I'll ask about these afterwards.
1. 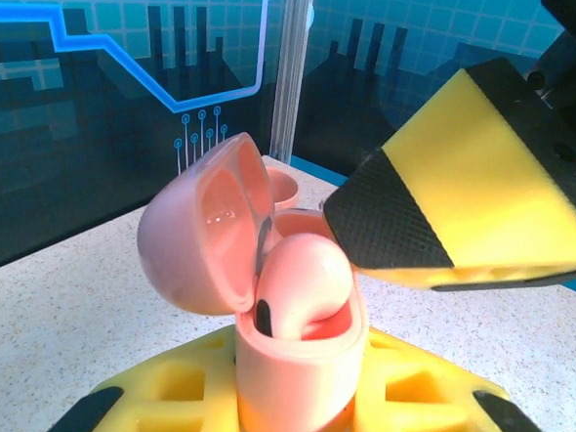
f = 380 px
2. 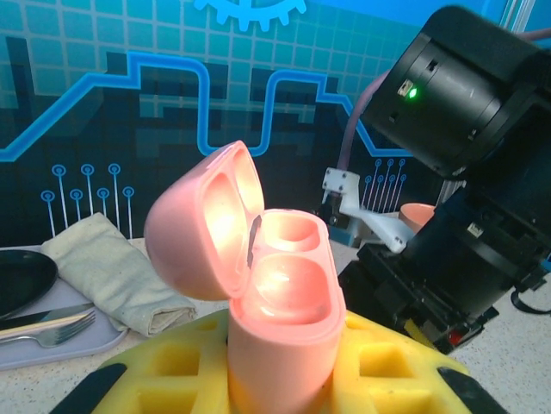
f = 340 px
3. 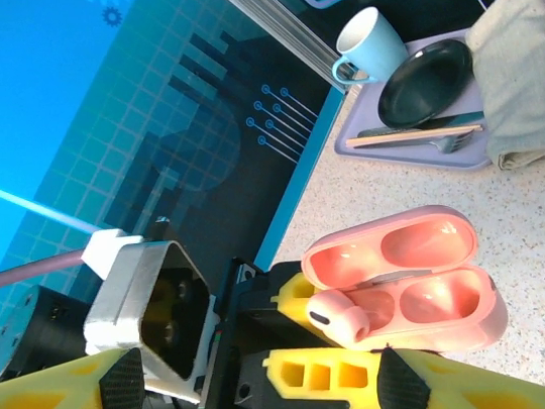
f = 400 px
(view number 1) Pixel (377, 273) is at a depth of 7.4cm.
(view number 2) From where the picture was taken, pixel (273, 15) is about 52.8cm away.
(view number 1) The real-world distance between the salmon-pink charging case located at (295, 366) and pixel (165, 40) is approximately 59.3cm.
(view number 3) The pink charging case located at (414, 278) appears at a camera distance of 13.6cm.
